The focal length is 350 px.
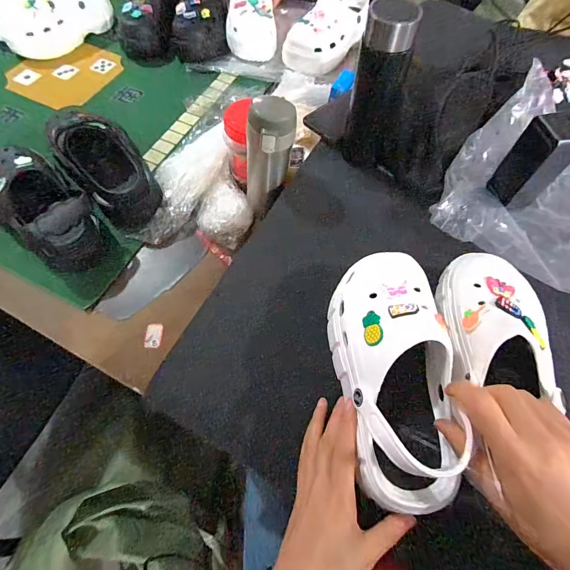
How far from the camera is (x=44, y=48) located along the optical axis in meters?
0.773

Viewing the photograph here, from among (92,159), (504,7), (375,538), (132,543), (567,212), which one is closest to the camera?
(375,538)

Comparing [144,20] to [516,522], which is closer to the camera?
[516,522]

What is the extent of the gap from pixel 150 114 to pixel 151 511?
819mm

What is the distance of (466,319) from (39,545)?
2.968 feet

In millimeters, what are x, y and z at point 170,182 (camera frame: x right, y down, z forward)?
(-194, -177, 599)

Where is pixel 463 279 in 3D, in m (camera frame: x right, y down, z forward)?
(0.194, -0.007, 0.378)

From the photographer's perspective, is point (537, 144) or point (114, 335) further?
point (114, 335)

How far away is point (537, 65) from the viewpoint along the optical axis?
0.485 m

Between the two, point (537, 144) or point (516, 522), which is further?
point (537, 144)

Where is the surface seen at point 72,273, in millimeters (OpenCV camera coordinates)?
(-324, -19, 545)

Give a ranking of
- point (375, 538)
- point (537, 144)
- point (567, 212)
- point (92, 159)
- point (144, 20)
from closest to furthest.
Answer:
point (375, 538), point (537, 144), point (567, 212), point (92, 159), point (144, 20)

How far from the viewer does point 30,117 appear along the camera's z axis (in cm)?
76.8

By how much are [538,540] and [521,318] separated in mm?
181

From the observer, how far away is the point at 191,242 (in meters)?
0.610

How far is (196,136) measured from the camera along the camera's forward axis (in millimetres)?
704

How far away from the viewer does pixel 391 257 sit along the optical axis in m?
0.391

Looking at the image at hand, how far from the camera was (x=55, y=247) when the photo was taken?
20.68 inches

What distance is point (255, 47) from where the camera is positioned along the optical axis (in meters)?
0.786

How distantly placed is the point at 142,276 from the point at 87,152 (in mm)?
215

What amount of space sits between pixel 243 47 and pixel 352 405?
2.674 ft

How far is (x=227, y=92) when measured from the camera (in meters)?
0.769

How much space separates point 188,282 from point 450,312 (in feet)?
1.316
